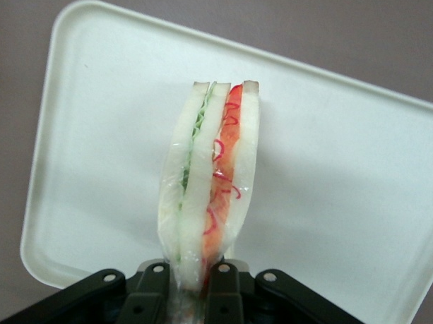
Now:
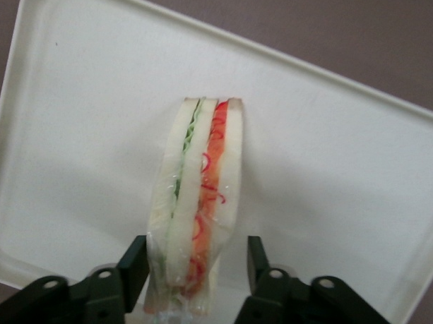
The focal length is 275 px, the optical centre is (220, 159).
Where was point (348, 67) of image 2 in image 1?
[357, 68]
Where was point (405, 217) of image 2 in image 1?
[418, 203]
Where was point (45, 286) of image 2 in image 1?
on the gripper
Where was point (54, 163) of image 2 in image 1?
[90, 175]
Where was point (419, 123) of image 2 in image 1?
[426, 115]
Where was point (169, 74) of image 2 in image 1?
[192, 86]
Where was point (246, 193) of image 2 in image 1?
[268, 190]
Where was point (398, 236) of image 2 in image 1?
[412, 221]
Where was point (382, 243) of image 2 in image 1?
[397, 228]
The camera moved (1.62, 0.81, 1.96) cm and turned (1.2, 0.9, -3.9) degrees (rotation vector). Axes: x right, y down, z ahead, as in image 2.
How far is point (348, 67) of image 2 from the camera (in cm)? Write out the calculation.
Match in image 1: (357, 68)
Lens distortion: small
With the camera's turn undone = (357, 68) rotated by (-1.2, -0.9, 3.9) degrees = (356, 84)
Parallax in y = 84 - 67 = 17 px
Pixels from centre = 84 - 159 = -75 px
Depth = (focal length × move down - pixels from centre × move ahead) / parallax = (275 × 0.81 - (-75) × 1.96) / 17 = (222.75 - (-147)) / 17 = 369.75 / 17 = 21.8 cm
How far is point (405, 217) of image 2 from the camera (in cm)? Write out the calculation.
Match in image 1: (418, 203)
Lens distortion: small
With the camera's turn undone = (418, 203) rotated by (-1.2, -0.9, 3.9) degrees = (409, 222)
Parallax in y = 222 - 217 = 5 px, too small to triangulate
Estimated depth ≈ 22.8 cm
